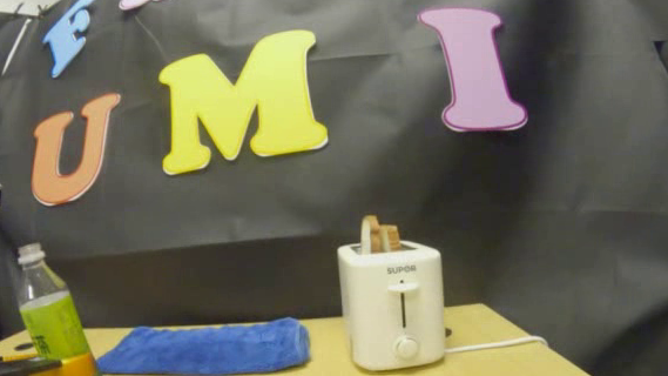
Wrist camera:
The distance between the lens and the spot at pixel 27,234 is 77 cm.
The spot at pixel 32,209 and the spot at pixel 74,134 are 26 cm apart.
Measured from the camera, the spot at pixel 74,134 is 82 cm away.
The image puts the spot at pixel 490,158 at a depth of 64 cm.
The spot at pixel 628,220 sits 54 cm from the camera.
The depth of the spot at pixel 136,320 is 70 cm.
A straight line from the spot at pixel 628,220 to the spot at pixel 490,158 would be 30 cm long.
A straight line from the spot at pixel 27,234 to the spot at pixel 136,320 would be 47 cm long.
